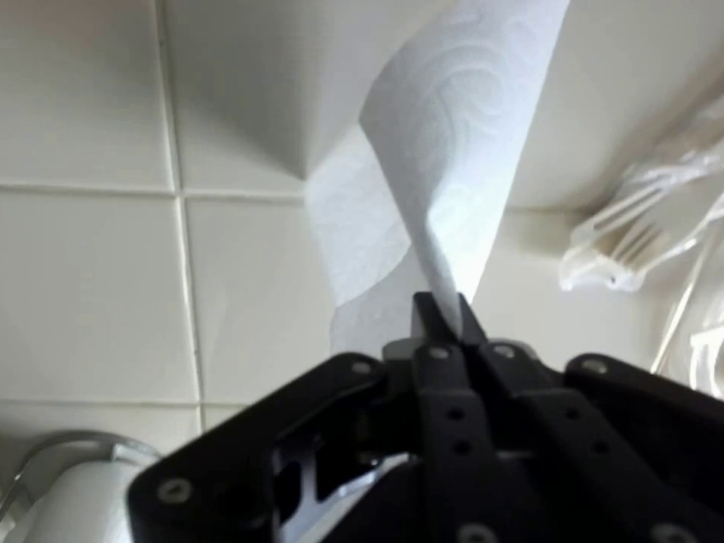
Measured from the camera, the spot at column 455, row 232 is 160 mm away.
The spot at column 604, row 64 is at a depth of 270 mm.
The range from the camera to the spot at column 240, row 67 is 264 mm.
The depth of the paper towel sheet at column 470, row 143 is 151 mm.
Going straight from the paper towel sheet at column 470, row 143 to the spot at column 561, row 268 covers 199 mm.
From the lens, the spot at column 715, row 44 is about 268 mm away.
